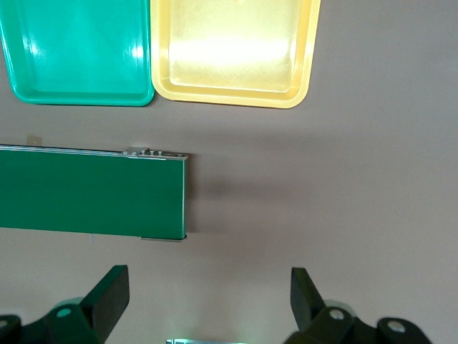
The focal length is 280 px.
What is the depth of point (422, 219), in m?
0.557
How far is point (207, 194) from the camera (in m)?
0.554
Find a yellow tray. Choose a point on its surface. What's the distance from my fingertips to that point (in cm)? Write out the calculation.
Where the fingertips would meet: pixel (212, 274), depth ≈ 16.4 cm
Yellow tray: pixel (223, 51), depth ≈ 47.5 cm
Ahead = object depth - fingertip depth = 47.5 - 16.4 = 31.1 cm
Right of the fingertips ≈ -0.2 cm
Down from the fingertips ≈ -26.8 cm
Total distance = sqrt(ahead^2 + right^2 + down^2) = sqrt(31.1^2 + (-0.2)^2 + (-26.8)^2) = 41.1 cm
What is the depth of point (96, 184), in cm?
47.9
